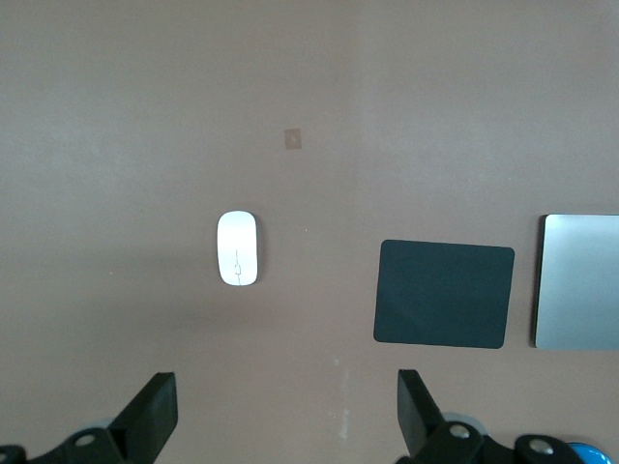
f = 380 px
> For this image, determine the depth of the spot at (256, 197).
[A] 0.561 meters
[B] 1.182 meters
A
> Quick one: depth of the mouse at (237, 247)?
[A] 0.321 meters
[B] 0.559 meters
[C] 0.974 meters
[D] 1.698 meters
B
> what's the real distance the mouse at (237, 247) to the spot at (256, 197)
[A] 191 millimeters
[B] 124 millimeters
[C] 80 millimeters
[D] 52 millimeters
C
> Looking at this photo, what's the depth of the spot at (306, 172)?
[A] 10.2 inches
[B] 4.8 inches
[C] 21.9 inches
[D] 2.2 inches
C
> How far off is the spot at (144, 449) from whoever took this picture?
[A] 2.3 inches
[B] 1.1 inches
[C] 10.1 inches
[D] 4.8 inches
D
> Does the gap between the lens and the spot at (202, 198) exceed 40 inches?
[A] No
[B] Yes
A
